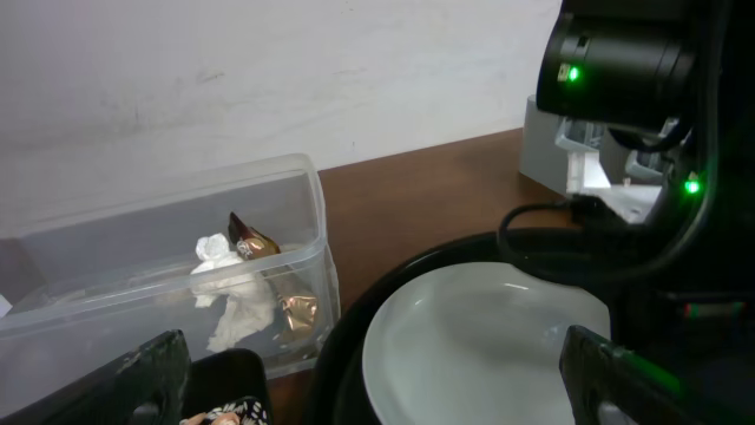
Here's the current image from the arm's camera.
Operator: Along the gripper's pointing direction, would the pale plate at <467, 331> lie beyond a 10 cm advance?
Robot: yes
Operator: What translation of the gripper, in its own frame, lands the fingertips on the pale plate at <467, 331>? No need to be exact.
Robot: right: 0.07 m, down: 0.15 m, forward: 0.16 m
